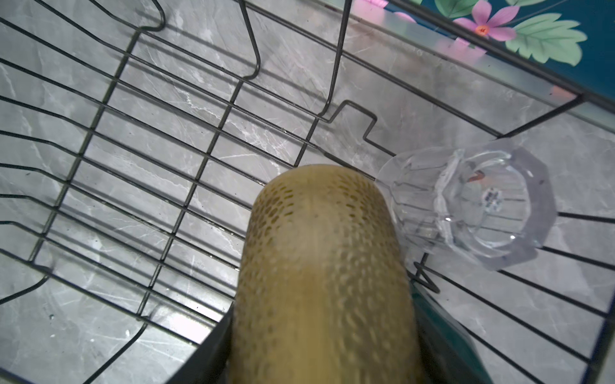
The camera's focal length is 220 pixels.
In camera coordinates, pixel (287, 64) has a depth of 9 inches.
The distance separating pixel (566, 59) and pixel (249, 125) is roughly 13 inches.
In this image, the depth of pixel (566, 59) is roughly 9 inches.
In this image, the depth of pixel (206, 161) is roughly 8 inches.
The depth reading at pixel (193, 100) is 9 inches.
